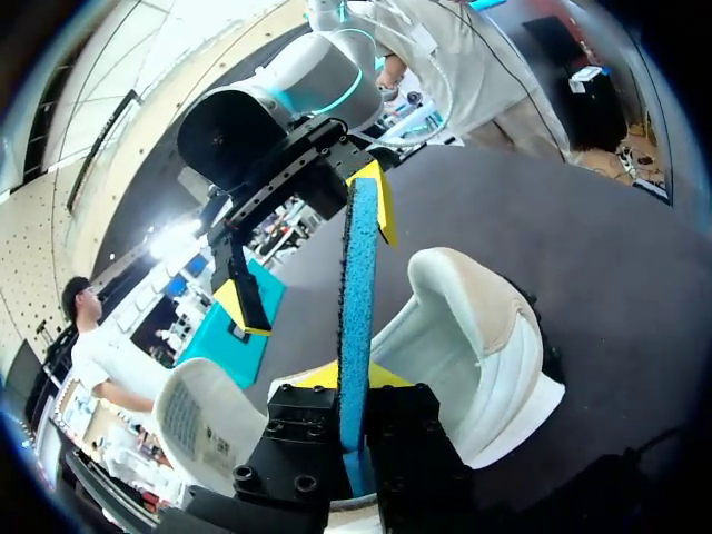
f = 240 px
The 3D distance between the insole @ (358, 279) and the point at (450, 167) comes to 49.7 centimetres.
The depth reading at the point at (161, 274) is 468.2 centimetres.
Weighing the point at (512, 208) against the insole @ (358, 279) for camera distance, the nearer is the insole @ (358, 279).
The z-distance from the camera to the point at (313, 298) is 48.7 centimetres.
